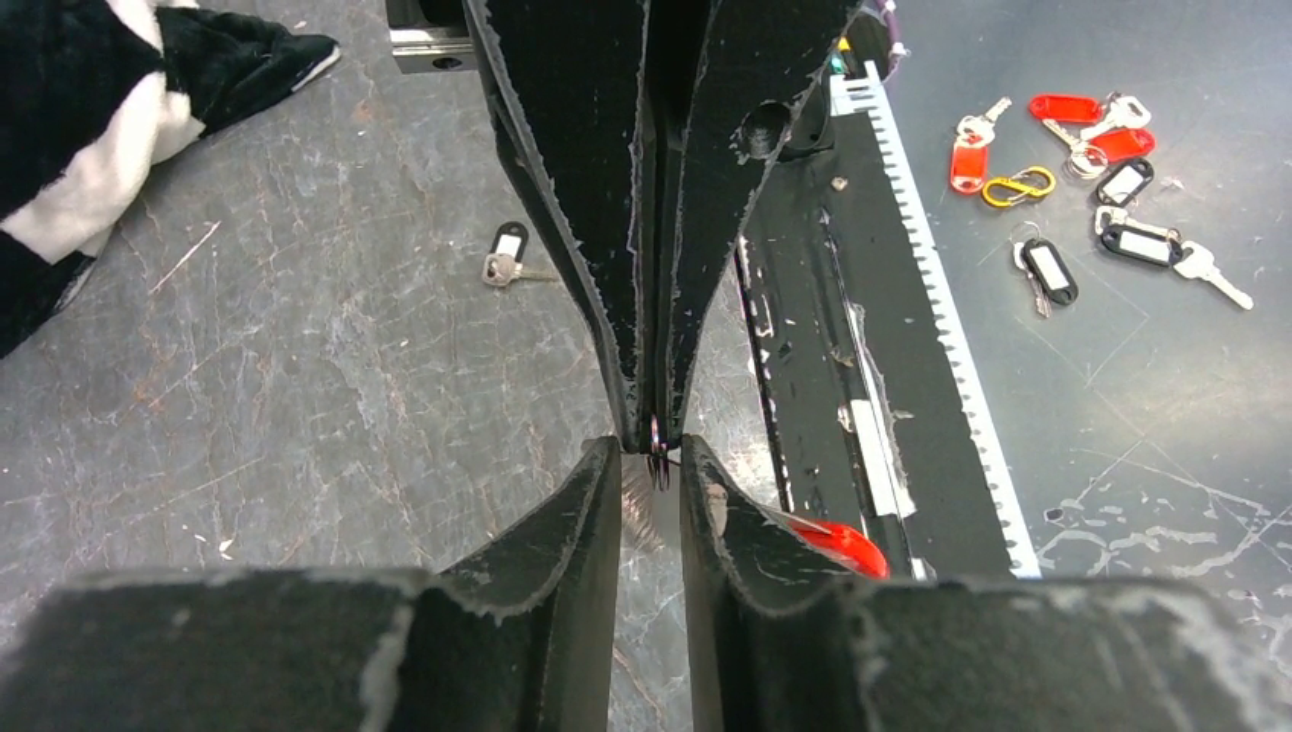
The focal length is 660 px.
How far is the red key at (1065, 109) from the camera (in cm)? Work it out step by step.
True span ≈ 5.0 cm
Edge pixels: (1029, 106), (1101, 112)
Span in the image = sqrt((1101 - 1029)^2 + (112 - 106)^2) = 72 px
Distance = focal length * true span / span in the image = 660 * 5.0 / 72 = 45.8 cm
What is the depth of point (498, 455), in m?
0.400
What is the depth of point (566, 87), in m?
0.082
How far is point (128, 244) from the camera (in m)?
0.477
